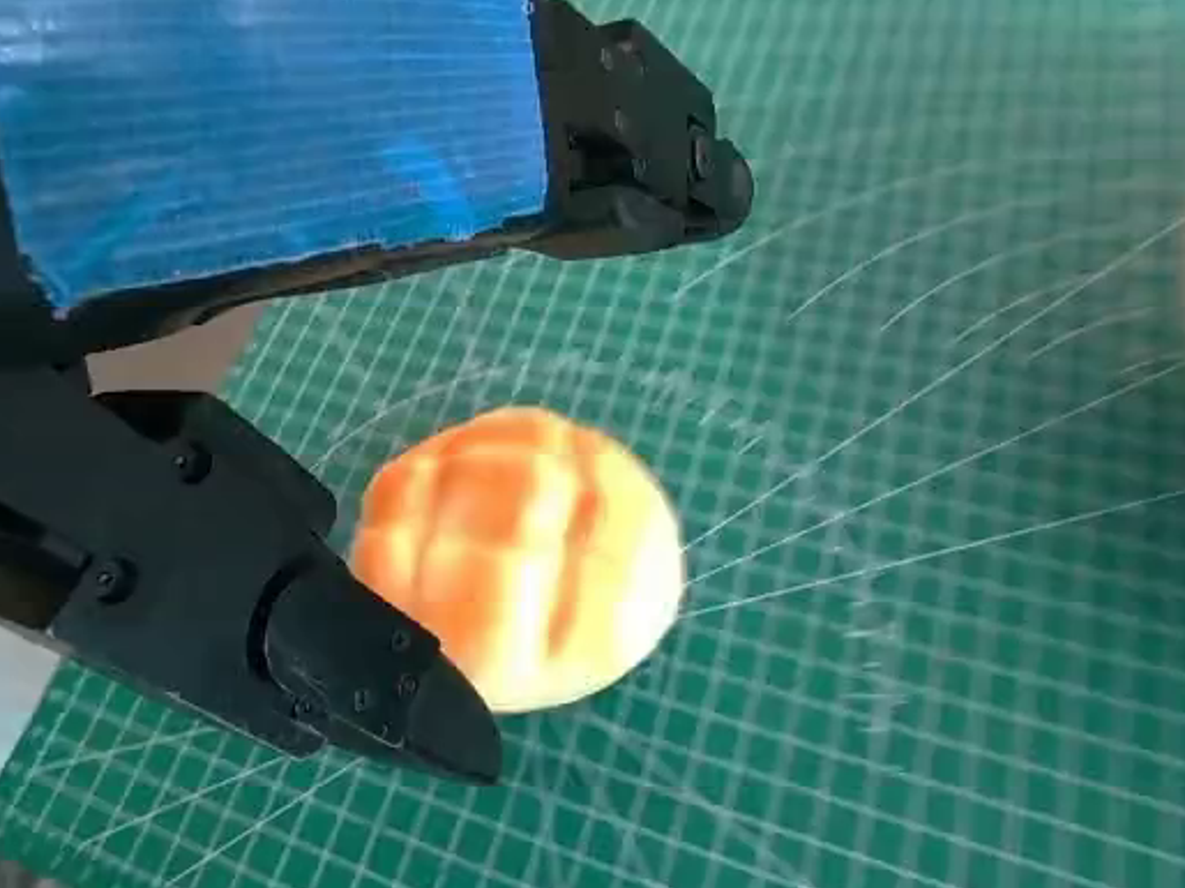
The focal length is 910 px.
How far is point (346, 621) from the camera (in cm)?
9.5
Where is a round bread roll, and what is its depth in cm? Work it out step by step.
Position in the image: (519, 536)
Edge pixels: (422, 444), (640, 659)
Size in the image = √((640 - 422)² + (659 - 444)²) = 306 px
Physical size ≈ 7.1 cm
Distance from the camera = focal length × physical size / size in the image = 910 × 7.1 / 306 = 21.1 cm
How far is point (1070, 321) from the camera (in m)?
0.25
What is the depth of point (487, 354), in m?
0.28
